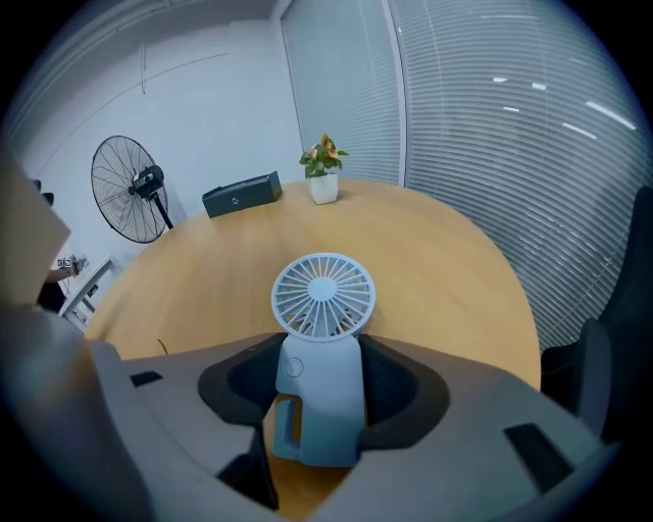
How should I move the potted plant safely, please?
Hold it by the pot and keep it upright.
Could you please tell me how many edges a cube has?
Twelve edges.
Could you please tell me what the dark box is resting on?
The dark box is resting on the wooden table.
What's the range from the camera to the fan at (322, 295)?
Approx. 10.0 centimetres
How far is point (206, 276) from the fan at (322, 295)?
Approx. 20.7 centimetres
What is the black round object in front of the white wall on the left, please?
It is a black fan with a wire guard.
